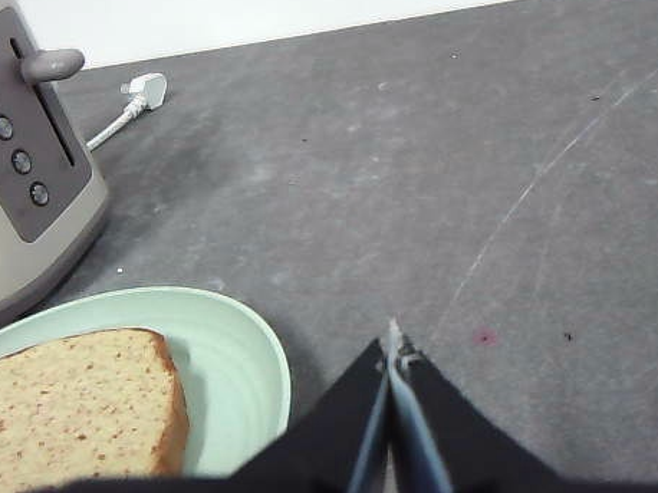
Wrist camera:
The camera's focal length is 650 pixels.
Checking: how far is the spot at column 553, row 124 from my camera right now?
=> 17.2 inches
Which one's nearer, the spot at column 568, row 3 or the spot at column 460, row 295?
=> the spot at column 460, row 295
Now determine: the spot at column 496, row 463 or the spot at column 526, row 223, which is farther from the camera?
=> the spot at column 526, row 223
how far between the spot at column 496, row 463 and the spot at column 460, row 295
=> 9.5 inches
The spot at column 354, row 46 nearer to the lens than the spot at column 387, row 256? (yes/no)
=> no
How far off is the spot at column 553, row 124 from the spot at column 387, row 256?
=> 6.7 inches
